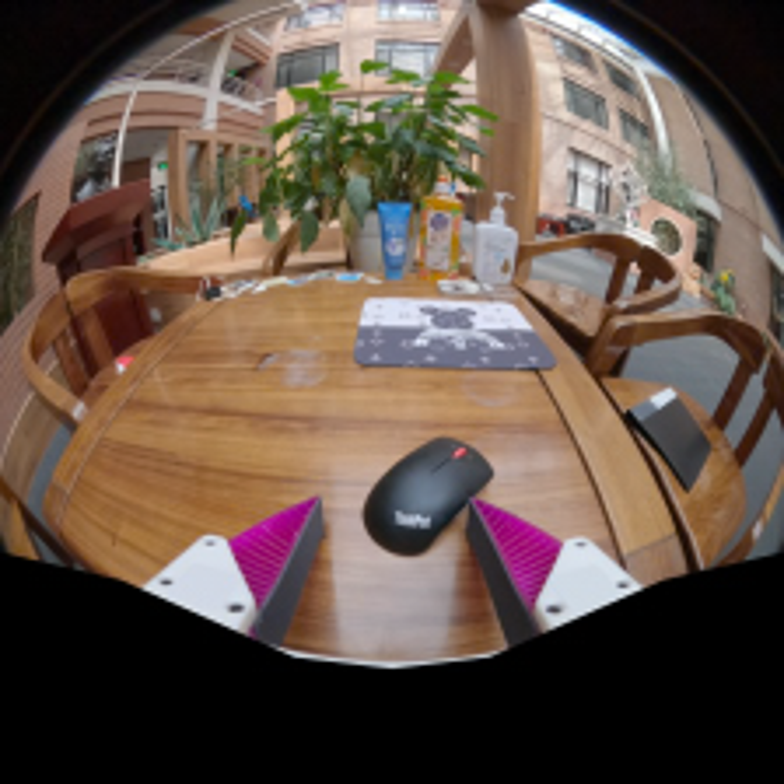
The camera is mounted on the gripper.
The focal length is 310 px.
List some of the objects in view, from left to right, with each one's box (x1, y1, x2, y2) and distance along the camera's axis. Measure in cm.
1. gray mouse pad: [354, 298, 556, 371], 40.7 cm
2. black computer mouse: [364, 438, 494, 556], 18.0 cm
3. blue tube: [378, 203, 413, 280], 52.8 cm
4. yellow liquid bottle: [420, 178, 466, 280], 50.7 cm
5. white pump bottle: [472, 192, 518, 284], 54.6 cm

